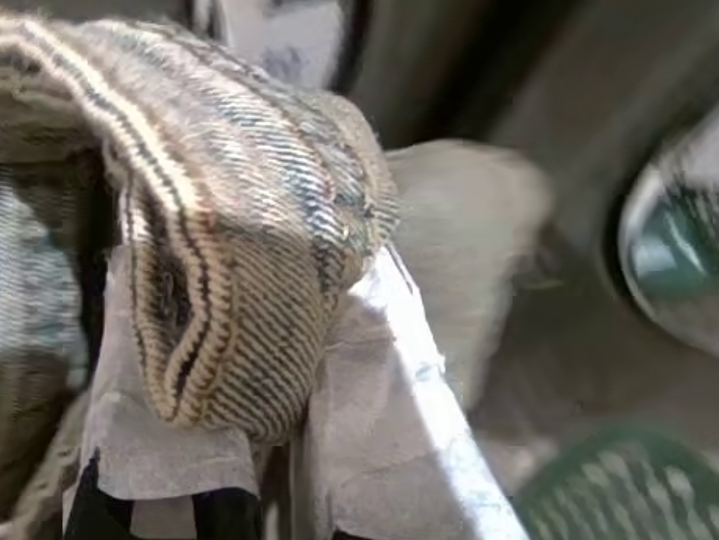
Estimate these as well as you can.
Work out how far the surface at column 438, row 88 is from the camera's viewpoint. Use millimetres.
582 millimetres.
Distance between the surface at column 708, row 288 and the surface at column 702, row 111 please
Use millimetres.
198 millimetres.
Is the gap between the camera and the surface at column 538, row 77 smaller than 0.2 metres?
No.
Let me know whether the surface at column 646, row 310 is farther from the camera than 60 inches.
No.
